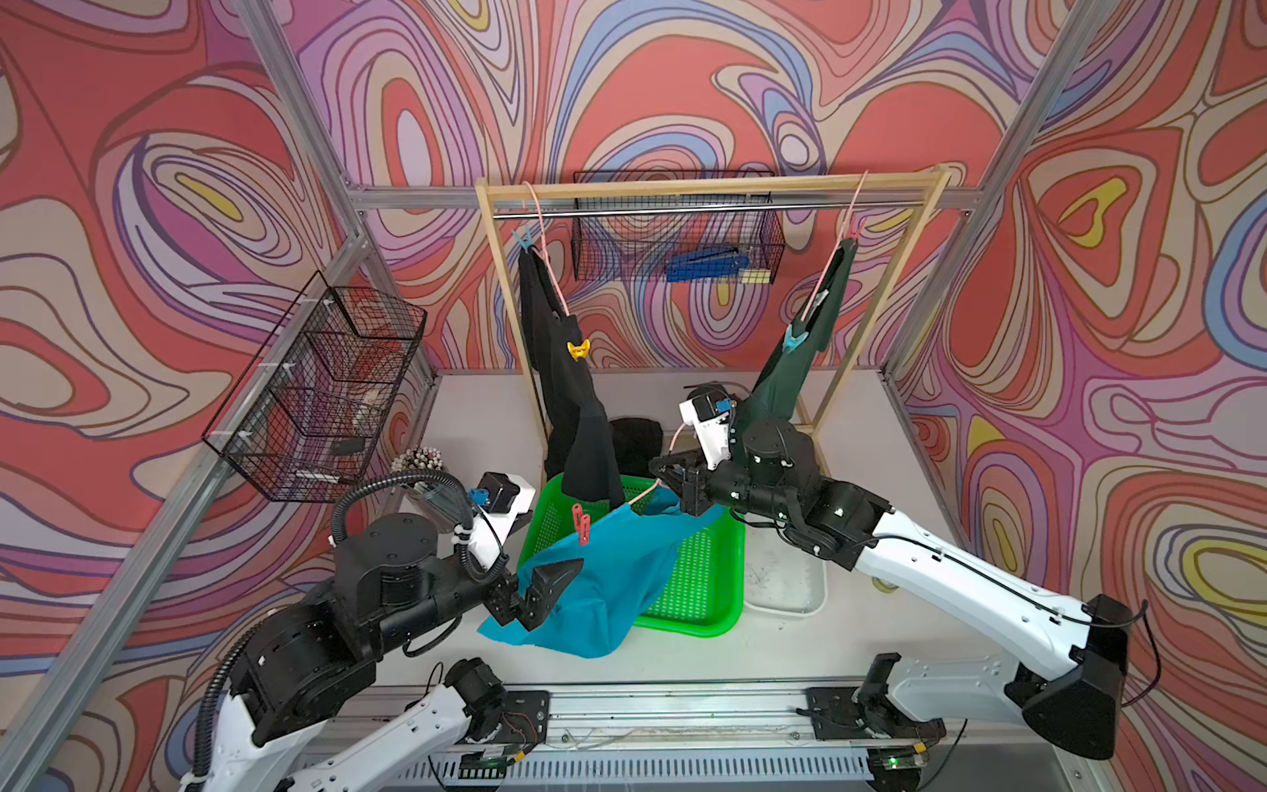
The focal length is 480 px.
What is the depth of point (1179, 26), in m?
0.596
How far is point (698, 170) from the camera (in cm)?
90.7
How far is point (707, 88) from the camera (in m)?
0.805
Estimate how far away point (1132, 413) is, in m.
0.649
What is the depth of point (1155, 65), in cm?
62.5
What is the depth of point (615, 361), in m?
1.254
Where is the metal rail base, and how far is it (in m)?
(637, 738), 0.743 m
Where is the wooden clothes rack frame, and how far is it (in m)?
(488, 191), 0.606 m
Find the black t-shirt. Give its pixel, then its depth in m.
(585, 452), 0.681 m
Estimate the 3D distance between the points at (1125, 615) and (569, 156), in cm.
96.1
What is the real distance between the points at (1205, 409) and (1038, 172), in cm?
47.8
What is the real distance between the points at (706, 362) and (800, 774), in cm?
86.5
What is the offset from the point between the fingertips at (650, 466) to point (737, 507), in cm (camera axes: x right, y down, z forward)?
10.2, 4.0, -9.3
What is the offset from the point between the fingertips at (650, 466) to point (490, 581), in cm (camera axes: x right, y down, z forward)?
-16.2, 9.2, -20.4
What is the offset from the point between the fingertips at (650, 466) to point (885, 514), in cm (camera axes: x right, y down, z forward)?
24.0, 3.3, -17.3
